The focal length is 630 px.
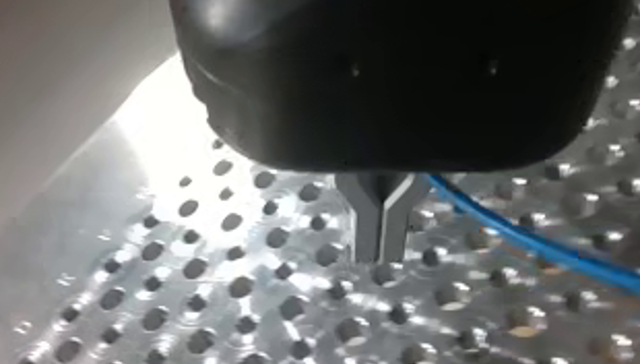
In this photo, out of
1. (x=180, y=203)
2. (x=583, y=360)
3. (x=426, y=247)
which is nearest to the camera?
(x=583, y=360)

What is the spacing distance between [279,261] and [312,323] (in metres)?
0.026

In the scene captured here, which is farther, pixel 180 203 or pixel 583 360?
pixel 180 203

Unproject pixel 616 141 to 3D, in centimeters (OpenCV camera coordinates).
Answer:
(8.7, -1.2, 18.6)

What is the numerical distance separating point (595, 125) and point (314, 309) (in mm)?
102

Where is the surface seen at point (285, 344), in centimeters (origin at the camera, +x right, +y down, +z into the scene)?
(-0.9, 4.5, 17.2)

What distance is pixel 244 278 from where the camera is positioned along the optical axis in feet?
0.630

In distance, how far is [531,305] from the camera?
0.159 metres

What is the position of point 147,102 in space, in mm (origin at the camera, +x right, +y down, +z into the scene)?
(-74, -34, 273)

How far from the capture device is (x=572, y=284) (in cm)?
16.0

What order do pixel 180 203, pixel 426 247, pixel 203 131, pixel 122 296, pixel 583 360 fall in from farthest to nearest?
pixel 203 131
pixel 180 203
pixel 122 296
pixel 426 247
pixel 583 360

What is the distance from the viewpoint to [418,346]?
0.160 metres

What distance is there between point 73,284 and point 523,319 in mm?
145

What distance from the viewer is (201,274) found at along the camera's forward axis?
198 millimetres

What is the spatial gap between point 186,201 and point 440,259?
95mm

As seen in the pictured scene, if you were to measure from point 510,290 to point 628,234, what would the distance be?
0.113 feet

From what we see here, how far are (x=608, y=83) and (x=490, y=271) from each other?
0.260 feet

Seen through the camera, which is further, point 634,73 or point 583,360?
point 634,73

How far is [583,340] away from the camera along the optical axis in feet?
0.489

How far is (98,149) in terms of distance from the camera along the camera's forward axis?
259 millimetres

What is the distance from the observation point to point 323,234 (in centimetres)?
19.5

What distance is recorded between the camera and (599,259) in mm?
162

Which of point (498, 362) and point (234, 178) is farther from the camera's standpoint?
point (234, 178)
